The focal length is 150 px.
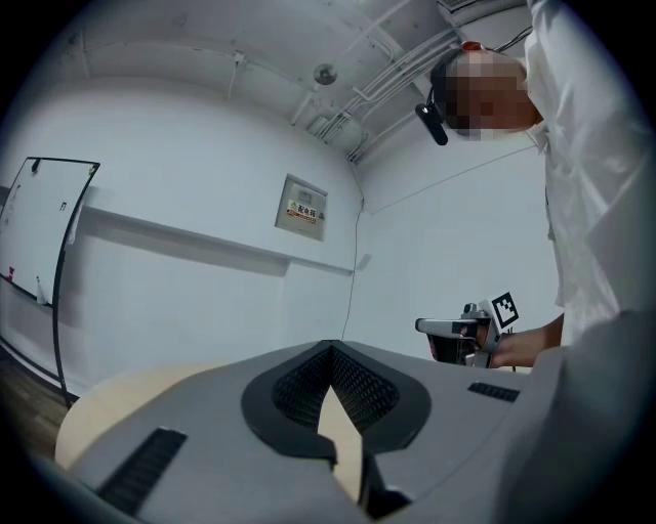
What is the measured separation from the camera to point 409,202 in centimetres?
130.1

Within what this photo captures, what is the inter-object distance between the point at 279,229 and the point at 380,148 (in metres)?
1.693

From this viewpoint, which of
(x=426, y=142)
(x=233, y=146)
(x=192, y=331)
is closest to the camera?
(x=192, y=331)

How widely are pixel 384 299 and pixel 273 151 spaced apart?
173.9cm

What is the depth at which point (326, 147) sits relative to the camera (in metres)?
1.689

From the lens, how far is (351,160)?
190.8 cm

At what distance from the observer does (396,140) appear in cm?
150.9

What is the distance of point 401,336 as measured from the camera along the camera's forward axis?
44.17 inches

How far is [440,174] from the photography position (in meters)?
1.070

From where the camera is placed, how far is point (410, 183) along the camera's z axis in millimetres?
1311

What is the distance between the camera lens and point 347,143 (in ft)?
5.645

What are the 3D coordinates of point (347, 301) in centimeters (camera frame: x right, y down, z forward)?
(23.6, 39.0, 154.8)

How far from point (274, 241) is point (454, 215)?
4.604ft

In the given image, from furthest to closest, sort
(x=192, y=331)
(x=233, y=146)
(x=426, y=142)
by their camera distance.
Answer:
(x=426, y=142)
(x=233, y=146)
(x=192, y=331)

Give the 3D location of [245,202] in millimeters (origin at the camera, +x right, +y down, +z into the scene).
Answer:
(-602, -467, 1063)

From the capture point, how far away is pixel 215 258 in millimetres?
1021

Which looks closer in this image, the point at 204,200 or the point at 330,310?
the point at 204,200

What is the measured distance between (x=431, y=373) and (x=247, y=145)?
171.0 cm

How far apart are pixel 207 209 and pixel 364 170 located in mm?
1903

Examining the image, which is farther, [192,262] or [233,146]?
[233,146]

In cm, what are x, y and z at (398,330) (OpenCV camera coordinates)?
(60.6, 55.4, 115.7)

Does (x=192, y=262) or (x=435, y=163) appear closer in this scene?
(x=192, y=262)

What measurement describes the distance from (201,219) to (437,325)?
4.191ft
